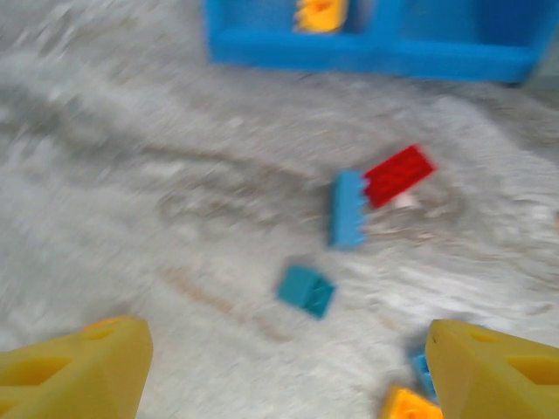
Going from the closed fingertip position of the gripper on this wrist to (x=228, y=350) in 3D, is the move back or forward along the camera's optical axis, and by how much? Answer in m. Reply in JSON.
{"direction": "forward", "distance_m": 0.179}

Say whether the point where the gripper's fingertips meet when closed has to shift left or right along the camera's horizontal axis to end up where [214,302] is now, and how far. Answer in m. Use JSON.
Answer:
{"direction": "left", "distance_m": 0.058}

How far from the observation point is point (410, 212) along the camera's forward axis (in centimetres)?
31.6

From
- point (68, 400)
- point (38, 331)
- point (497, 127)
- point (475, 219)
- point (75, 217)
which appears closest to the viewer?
point (68, 400)

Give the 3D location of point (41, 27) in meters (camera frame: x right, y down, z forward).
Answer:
(-0.253, -0.190, 0.354)

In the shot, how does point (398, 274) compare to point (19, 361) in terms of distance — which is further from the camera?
point (398, 274)

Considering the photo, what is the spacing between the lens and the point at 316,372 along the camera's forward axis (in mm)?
270

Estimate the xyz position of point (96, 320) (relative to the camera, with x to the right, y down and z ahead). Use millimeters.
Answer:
(-150, 89, 272)

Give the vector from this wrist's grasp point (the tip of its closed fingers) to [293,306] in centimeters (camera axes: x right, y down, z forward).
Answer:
(0.6, 4.5, 19.2)

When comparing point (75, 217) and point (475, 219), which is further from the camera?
point (475, 219)

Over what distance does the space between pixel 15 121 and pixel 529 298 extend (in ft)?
1.633

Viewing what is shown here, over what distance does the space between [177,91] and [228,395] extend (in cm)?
28.0

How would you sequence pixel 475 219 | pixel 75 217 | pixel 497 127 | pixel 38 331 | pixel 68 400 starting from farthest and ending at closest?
pixel 497 127 > pixel 475 219 > pixel 75 217 > pixel 38 331 > pixel 68 400

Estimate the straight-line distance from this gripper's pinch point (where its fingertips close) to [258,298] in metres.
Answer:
0.197

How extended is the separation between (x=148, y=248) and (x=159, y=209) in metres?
0.036

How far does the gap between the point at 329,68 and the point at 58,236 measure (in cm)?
28.7

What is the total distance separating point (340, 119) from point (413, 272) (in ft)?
0.532

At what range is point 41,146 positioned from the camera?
31.4 cm

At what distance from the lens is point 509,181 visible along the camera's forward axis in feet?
1.091

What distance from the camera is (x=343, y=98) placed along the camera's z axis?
350 mm

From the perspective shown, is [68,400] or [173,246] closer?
[68,400]

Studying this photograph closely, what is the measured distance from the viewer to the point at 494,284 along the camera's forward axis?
11.84 inches

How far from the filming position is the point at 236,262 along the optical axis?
0.293 metres

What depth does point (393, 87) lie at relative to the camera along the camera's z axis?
0.358 meters

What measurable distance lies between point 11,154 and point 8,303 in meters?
0.134

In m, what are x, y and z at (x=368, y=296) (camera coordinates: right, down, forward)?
(0.072, 0.073, 0.291)

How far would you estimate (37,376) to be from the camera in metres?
0.071
